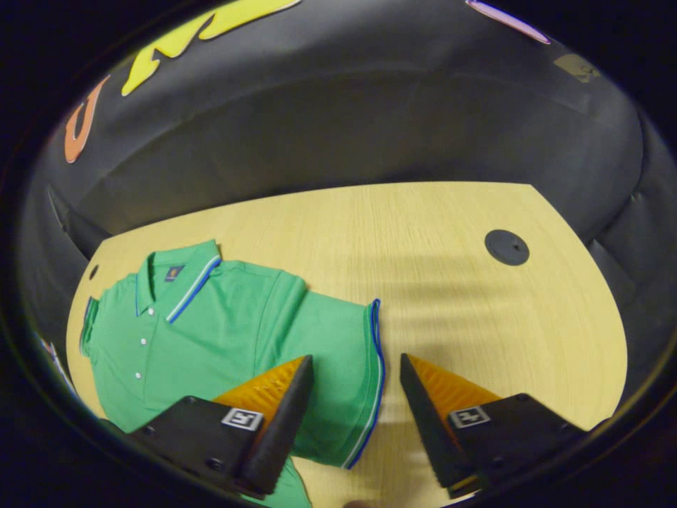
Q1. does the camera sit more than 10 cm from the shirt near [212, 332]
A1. yes

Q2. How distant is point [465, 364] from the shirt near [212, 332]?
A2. about 22.0 cm

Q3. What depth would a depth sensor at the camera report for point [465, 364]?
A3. about 12.7 cm

